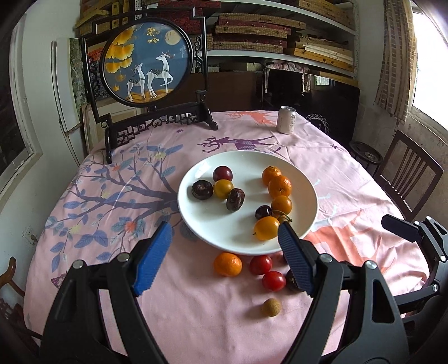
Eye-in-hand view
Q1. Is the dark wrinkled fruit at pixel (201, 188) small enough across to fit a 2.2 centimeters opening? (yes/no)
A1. No.

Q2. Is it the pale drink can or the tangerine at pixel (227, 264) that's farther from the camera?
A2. pale drink can

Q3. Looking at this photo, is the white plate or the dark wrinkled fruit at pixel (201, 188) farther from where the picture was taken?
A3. dark wrinkled fruit

